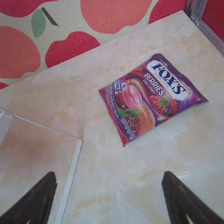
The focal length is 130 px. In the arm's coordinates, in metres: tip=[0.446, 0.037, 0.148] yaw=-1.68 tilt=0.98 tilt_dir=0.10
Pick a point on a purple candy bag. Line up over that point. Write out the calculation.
Purple candy bag: pixel (153, 97)
Where the gripper would land: (131, 176)
Error right in the picture ≈ 0.053 m
Error up in the picture ≈ 0.114 m
Picture right, in the arm's axes = (cos(yaw), sin(yaw)) = (cos(-1.68), sin(-1.68)) = (-0.109, -0.994)
Picture up, in the arm's axes = (-sin(yaw), cos(yaw)) = (0.994, -0.109)
Move = error right × picture right + error up × picture up = 0.053 × (-0.109, -0.994) + 0.114 × (0.994, -0.109) = (0.108, -0.065) m
New position = tip + move = (0.446, 0.037) + (0.108, -0.065) = (0.554, -0.028) m
Length of the move = √(0.108² + (-0.065)²) = 0.126 m
Lined up to begin with (within 0.02 m)? 0.126 ≥ 0.02, so no
